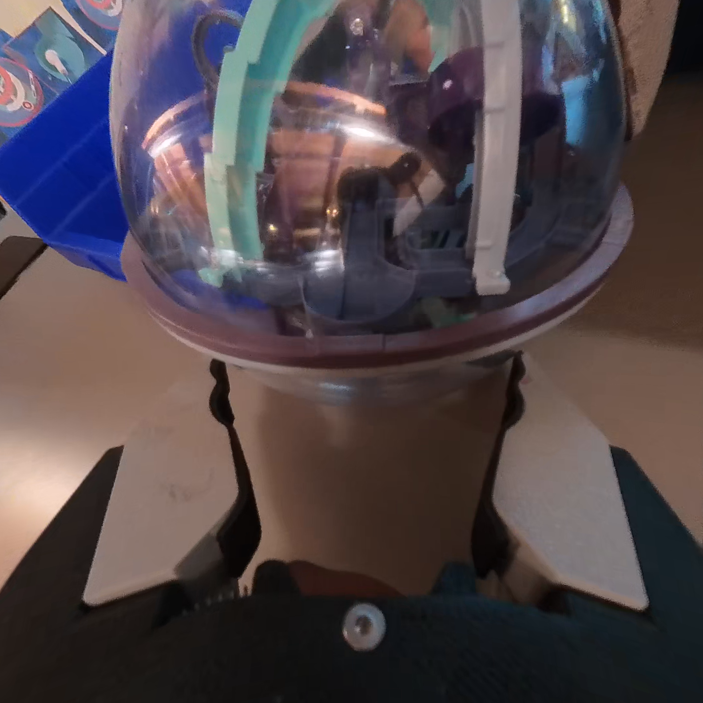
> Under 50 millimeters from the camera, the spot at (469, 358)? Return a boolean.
False
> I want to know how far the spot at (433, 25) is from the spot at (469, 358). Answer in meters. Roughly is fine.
0.06 meters.
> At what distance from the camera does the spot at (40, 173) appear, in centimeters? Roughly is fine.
29 centimeters.
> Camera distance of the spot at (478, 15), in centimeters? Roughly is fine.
7 centimeters.
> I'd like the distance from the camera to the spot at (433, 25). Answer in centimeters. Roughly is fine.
7 centimeters.
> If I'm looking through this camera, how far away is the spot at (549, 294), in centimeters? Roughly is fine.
8 centimeters.
